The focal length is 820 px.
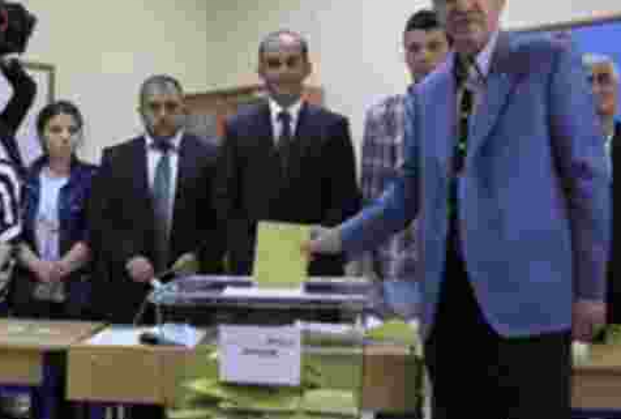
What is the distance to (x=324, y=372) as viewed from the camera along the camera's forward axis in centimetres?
223

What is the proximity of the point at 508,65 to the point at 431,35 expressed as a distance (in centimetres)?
105

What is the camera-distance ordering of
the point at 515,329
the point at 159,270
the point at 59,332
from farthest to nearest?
the point at 159,270
the point at 59,332
the point at 515,329

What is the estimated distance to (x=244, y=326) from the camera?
2.11 m

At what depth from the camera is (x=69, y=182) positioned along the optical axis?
3718mm

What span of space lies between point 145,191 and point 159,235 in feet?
0.64

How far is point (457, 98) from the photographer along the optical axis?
7.23 ft

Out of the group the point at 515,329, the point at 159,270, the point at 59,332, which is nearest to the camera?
the point at 515,329

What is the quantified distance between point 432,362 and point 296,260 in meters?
0.53

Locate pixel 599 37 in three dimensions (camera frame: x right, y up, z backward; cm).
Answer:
(153, 91, -447)

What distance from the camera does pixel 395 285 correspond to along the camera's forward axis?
9.89 feet

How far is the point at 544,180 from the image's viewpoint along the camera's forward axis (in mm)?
2052

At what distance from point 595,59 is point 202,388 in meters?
1.84

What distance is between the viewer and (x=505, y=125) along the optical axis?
2.08 meters

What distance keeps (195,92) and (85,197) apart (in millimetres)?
3220

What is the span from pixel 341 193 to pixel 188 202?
0.69m

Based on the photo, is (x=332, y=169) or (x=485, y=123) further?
(x=332, y=169)

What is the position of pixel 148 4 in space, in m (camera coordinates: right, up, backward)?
(-1.27, 1.60, -6.35)

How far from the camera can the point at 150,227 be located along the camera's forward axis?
339cm

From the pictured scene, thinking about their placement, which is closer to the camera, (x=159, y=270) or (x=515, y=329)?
(x=515, y=329)

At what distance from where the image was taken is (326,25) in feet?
19.4

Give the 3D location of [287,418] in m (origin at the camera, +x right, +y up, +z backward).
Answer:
(-0.06, -0.55, -2.14)

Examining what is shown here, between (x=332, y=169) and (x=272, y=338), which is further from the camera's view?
(x=332, y=169)
